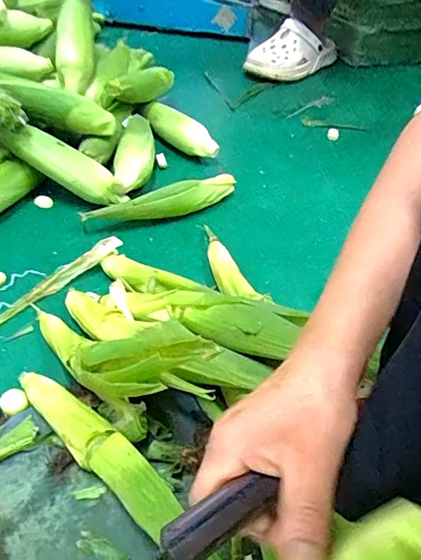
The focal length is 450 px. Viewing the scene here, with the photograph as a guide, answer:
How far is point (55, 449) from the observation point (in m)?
0.411

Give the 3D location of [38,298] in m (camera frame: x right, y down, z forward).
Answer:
(-0.211, 0.023, 0.562)

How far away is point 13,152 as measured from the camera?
0.662 meters

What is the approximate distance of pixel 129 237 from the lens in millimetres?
664

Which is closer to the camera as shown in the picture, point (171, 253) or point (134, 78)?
point (171, 253)

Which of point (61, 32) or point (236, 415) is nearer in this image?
point (236, 415)

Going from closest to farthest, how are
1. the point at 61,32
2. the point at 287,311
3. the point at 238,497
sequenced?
the point at 238,497 → the point at 287,311 → the point at 61,32

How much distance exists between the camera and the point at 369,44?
116.0 centimetres

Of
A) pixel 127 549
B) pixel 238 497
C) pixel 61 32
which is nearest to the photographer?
pixel 238 497

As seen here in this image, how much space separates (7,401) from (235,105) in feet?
2.561

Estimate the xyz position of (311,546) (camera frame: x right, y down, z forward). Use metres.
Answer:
(0.044, 0.117, 0.199)

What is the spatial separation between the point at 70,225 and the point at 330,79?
2.617 feet

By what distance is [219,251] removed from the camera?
61.4 cm

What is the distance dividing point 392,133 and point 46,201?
0.734 m

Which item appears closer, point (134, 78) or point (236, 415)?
point (236, 415)

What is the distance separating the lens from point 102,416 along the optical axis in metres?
0.420

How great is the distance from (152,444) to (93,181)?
41.1cm

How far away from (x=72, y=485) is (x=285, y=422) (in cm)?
24.6

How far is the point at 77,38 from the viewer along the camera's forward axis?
76.4 cm

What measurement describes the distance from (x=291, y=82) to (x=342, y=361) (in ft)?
3.273

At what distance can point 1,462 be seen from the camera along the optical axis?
0.407m

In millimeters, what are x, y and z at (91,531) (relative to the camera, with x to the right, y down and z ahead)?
(-96, 204, 370)

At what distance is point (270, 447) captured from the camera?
23.7 cm
